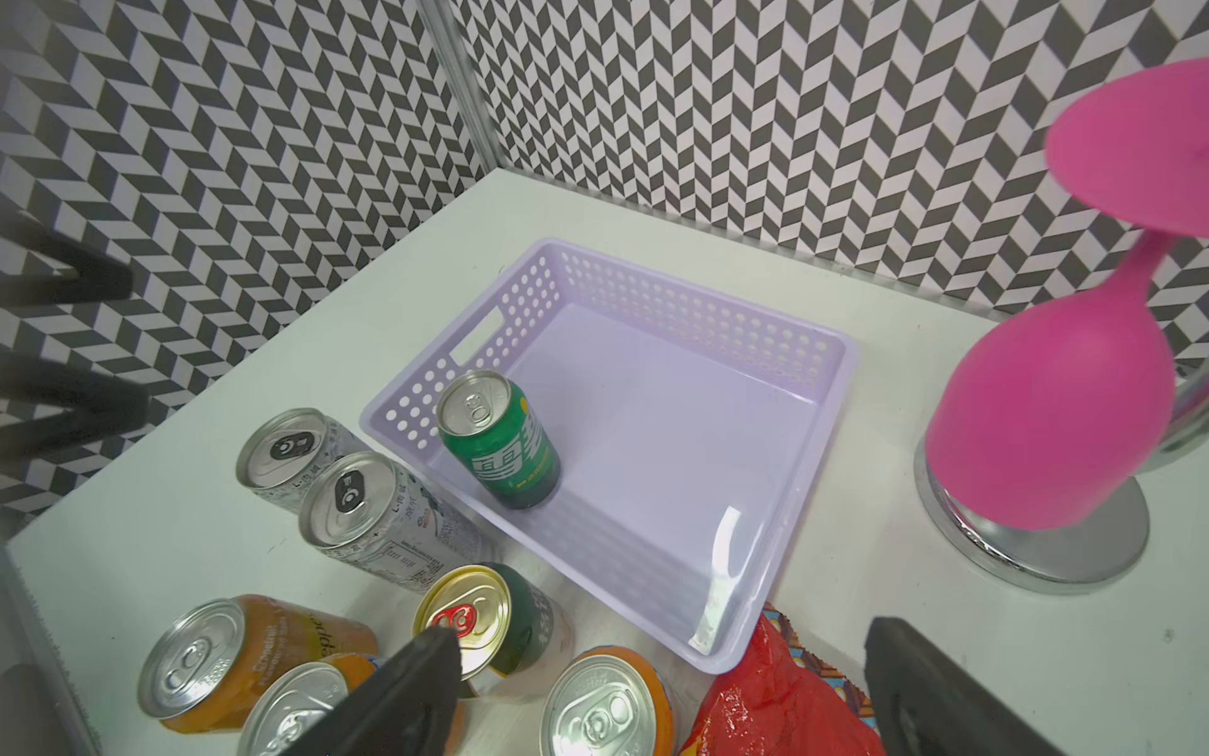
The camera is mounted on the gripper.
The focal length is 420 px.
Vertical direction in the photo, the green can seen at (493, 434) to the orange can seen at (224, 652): down.
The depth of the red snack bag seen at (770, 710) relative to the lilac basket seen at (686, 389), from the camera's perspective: closer.
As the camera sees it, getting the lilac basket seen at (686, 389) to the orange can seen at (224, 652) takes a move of 27 centimetres to the left, 13 centimetres down and 19 centimetres back.
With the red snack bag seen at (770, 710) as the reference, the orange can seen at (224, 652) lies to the left in the picture.
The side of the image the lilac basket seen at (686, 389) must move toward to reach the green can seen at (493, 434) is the left.
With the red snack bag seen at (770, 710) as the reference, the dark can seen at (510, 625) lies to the left in the picture.
